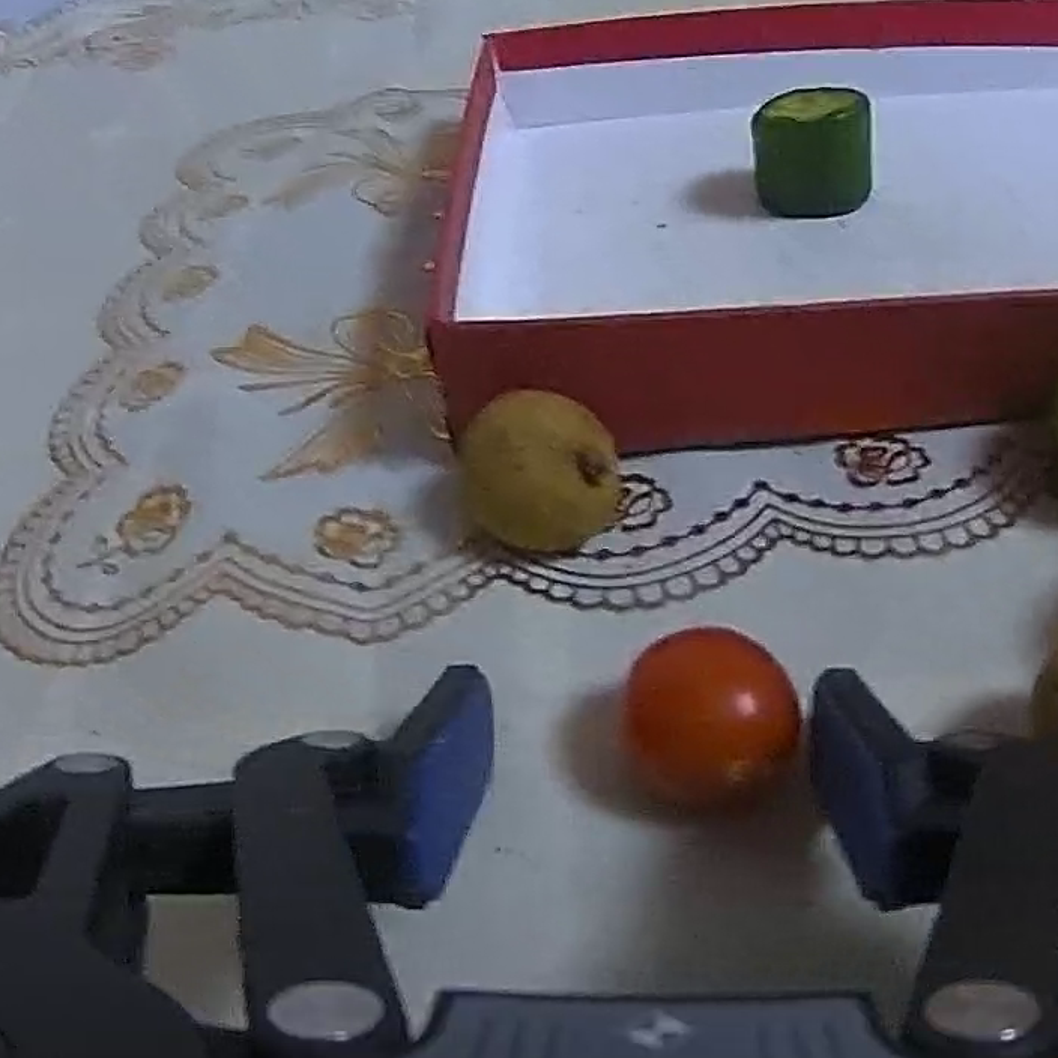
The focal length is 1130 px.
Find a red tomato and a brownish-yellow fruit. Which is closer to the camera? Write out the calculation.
Red tomato: at (707, 713), depth ≈ 15.2 cm
Brownish-yellow fruit: at (540, 462), depth ≈ 19.7 cm
Depths: 15.2 < 19.7
Answer: red tomato
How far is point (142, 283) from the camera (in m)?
0.305
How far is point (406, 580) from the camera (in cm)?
20.3
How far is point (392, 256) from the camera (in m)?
0.304
